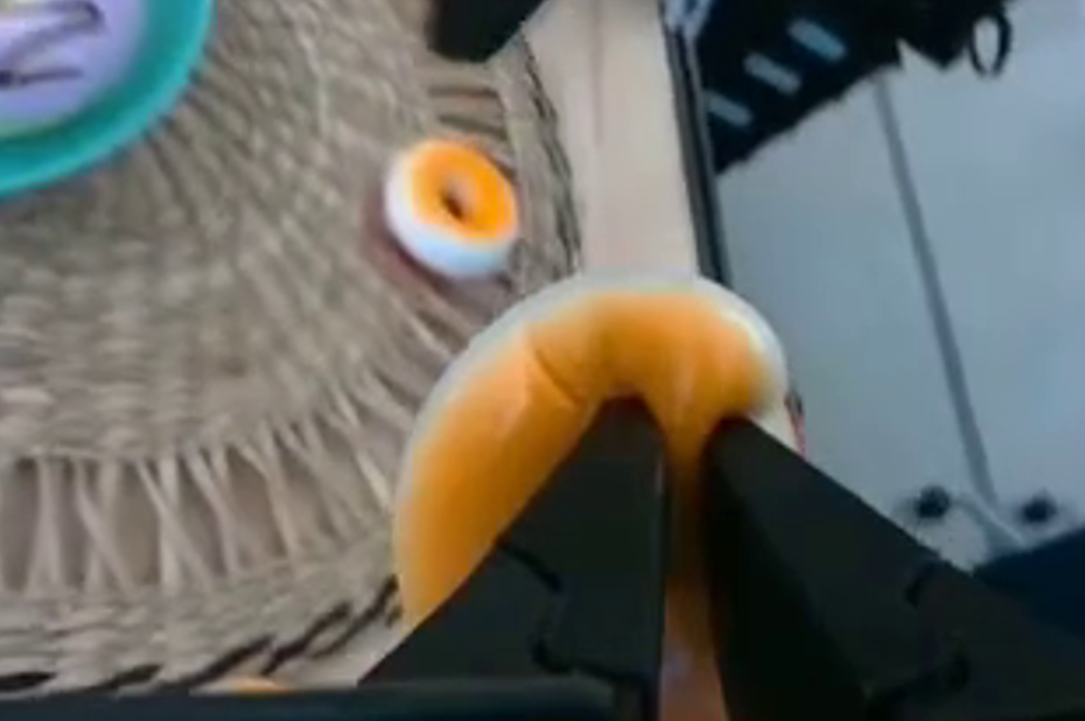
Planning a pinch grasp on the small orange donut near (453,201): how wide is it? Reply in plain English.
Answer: About 1.9 inches.
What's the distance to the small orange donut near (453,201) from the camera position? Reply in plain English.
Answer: Its depth is about 15.8 inches.
